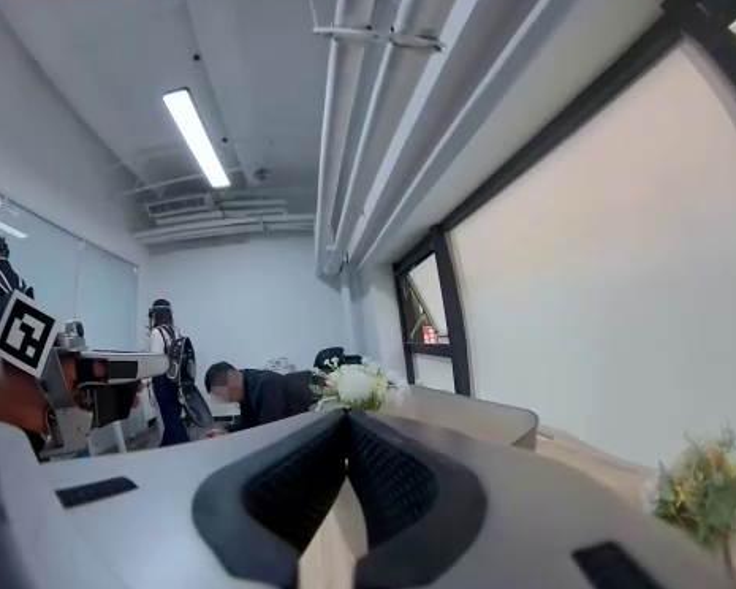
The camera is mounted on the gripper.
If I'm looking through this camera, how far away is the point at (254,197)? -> 113.0 in
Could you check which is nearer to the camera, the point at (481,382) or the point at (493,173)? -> the point at (493,173)
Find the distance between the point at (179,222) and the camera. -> 98.9 in
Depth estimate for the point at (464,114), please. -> 31.9 in
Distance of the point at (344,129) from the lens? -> 35.9 in
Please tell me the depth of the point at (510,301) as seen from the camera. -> 45.2 in
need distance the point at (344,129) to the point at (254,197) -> 98.2 in
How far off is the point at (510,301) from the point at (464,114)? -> 35.4 in
